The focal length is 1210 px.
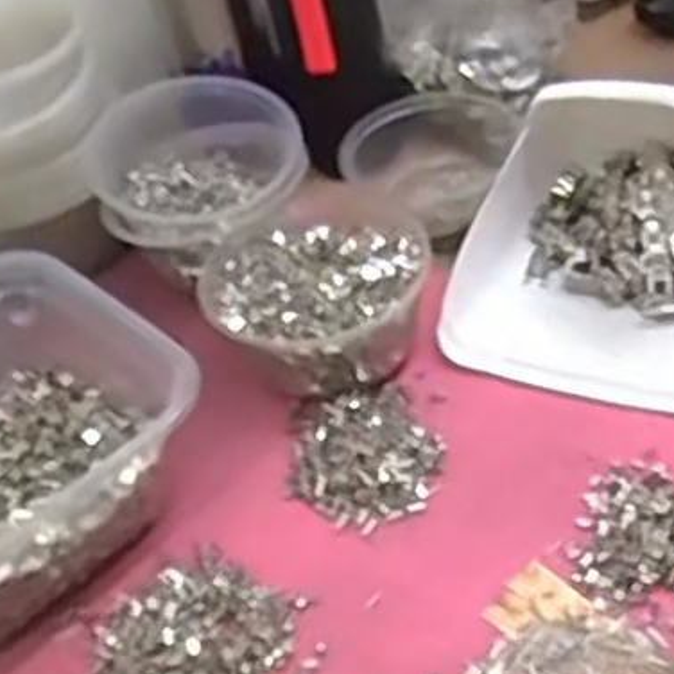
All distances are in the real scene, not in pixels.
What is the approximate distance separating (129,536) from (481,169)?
1.012ft

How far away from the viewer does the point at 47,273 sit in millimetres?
605

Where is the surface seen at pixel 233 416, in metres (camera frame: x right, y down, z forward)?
(-0.050, 0.039, 0.612)

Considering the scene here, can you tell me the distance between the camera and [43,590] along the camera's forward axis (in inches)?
21.35

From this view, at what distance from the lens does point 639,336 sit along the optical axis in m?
0.609

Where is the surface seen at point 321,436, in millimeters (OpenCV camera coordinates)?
(-7, 47, 588)

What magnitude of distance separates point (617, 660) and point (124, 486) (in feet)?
0.736

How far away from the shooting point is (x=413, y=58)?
0.752 meters

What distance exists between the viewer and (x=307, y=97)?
2.508 ft

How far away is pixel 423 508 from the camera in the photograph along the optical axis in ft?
1.832

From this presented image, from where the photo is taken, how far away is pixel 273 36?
29.22 inches

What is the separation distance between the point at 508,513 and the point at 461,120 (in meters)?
0.285

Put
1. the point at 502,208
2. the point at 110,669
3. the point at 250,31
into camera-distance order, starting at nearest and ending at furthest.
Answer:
the point at 110,669 < the point at 502,208 < the point at 250,31

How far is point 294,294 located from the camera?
1.970 feet

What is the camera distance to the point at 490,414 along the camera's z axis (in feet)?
1.935

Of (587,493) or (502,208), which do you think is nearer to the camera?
(587,493)

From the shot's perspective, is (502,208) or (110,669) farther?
(502,208)

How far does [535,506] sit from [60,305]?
0.250 m

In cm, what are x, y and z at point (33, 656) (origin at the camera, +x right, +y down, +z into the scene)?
(-12.8, 13.5, 54.1)

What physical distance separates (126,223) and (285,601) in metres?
0.229

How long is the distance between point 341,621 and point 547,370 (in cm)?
16.5

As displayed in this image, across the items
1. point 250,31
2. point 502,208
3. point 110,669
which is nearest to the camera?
point 110,669
